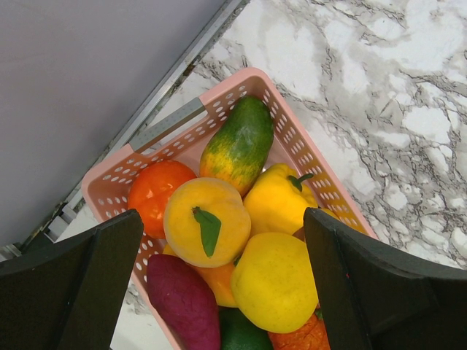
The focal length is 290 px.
> From the jaws, how far left or right is the food near 234,157?
0.3 inches to the right, roughly.
> I need the distance between the fingertips and the yellow fruit near 274,292.
I'd put it at 3.9 inches.
> Tell me the sideways offset of the basket near 107,181 relative to the end effector.
About 4.8 inches to the left.
> Estimate how much forward motion is left before the fingertips come level with the food near 234,157.
4.7 inches or so.
> How far must the jaws travel forward to reach the level of the basket near 107,181?
Something like 4.1 inches.
